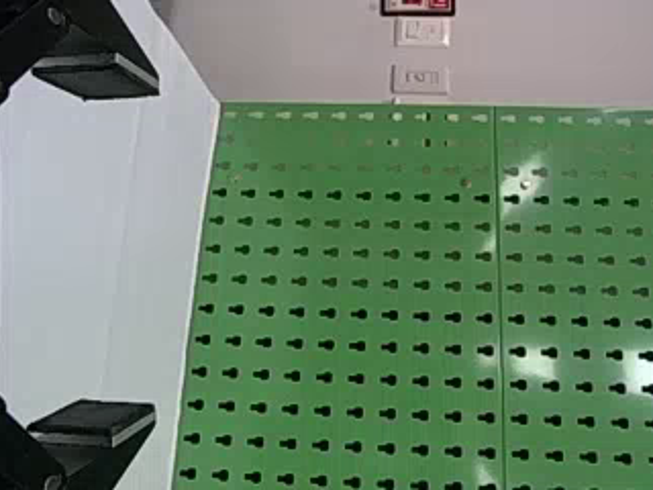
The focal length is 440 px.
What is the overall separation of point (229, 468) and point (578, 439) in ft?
1.59

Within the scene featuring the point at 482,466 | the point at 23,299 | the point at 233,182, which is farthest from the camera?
the point at 233,182

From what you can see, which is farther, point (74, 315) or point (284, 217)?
point (284, 217)

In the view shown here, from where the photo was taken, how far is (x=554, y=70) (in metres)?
0.86

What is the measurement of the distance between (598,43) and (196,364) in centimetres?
98.2

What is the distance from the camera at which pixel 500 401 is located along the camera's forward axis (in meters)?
0.60

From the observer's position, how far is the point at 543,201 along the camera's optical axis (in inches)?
26.02

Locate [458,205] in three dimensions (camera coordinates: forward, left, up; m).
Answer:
(0.671, -0.206, 0.062)

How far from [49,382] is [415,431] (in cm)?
43.7

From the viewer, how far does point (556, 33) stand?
2.886 ft

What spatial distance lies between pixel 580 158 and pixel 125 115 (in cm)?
64.8

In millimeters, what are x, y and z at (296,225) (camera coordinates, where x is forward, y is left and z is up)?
(695, 44, 30)

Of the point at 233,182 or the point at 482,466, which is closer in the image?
the point at 482,466

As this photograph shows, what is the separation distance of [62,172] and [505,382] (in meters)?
0.59

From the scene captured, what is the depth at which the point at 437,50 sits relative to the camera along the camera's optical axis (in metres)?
0.90

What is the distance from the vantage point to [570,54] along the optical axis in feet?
2.85

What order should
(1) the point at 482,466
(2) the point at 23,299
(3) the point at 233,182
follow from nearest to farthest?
(2) the point at 23,299, (1) the point at 482,466, (3) the point at 233,182

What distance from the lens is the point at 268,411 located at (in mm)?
633

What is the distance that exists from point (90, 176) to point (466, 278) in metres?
0.50

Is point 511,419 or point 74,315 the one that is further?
point 511,419

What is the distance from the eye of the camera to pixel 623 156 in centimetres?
65.8

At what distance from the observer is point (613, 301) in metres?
0.61

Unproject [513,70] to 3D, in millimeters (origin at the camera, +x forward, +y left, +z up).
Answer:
(871, -383, 358)
